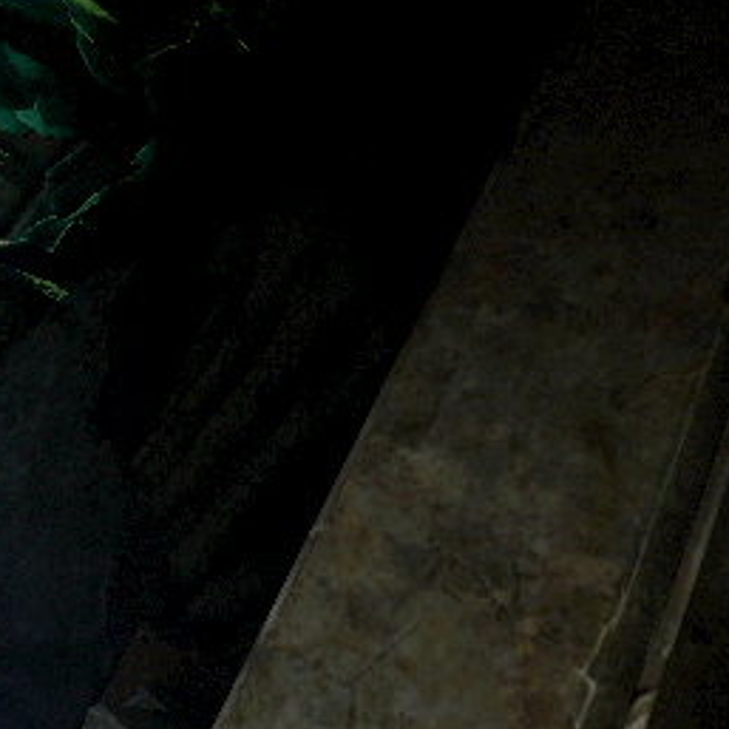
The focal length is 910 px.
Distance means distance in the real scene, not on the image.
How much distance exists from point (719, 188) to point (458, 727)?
762 millimetres

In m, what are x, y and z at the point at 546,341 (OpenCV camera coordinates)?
(0.27, -0.04, 1.29)

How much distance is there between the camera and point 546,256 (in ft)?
4.44

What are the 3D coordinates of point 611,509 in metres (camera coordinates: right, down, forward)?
(0.31, 0.17, 1.13)

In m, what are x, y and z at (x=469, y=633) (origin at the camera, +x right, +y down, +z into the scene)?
(0.14, 0.32, 1.19)

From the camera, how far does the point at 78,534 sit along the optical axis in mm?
4660

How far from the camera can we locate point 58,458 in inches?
195

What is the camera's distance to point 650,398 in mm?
1150

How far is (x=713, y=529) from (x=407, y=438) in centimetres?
45

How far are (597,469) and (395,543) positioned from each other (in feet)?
1.00

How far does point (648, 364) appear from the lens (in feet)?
3.84

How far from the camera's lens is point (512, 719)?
1.11 metres

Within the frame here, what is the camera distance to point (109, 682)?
4.04 meters

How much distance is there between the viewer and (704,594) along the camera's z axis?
3.73ft

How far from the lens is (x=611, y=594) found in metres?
1.09
